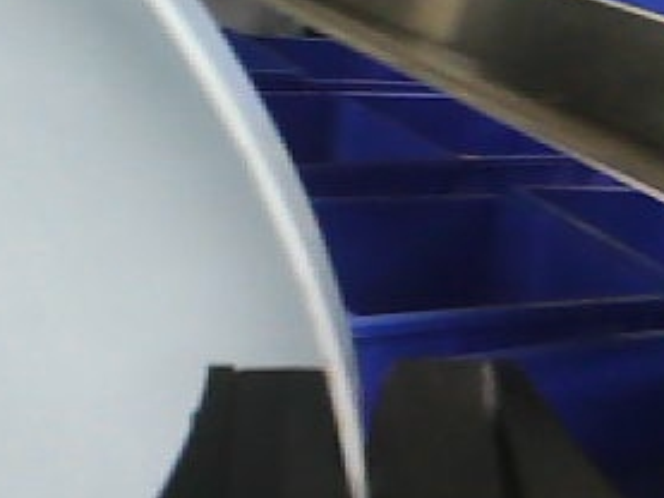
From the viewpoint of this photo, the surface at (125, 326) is 15 cm away.
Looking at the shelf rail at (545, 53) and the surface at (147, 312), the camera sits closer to the surface at (147, 312).
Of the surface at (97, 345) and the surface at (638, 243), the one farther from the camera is the surface at (638, 243).
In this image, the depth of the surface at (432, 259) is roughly 193 cm.
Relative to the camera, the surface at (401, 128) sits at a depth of 216 cm.
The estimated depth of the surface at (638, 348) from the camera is 150 cm.
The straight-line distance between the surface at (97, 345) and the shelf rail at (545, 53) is 64 cm.
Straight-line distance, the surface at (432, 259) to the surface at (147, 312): 179 cm.
